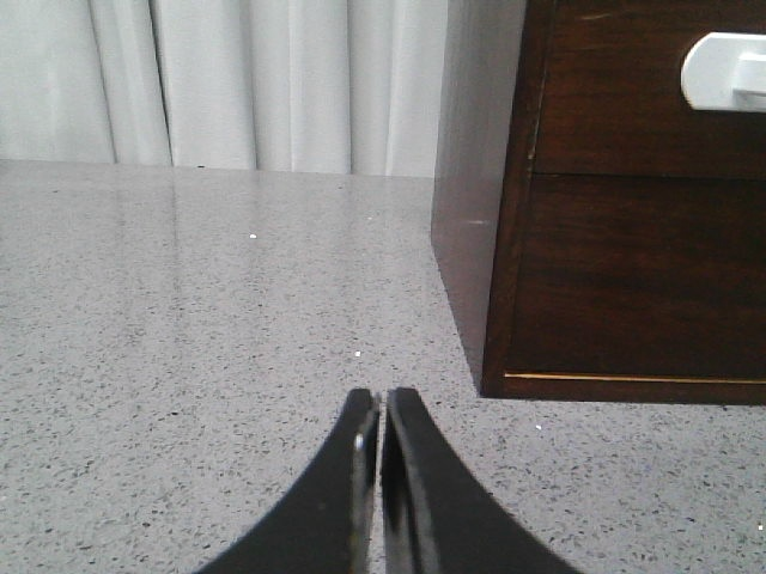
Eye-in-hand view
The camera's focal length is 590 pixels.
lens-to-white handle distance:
9.5 inches
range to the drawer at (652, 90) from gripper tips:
7.9 inches
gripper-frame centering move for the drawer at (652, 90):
4.5 inches right, 2.1 inches up
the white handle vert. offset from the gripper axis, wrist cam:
2.4 inches up
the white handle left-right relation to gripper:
right
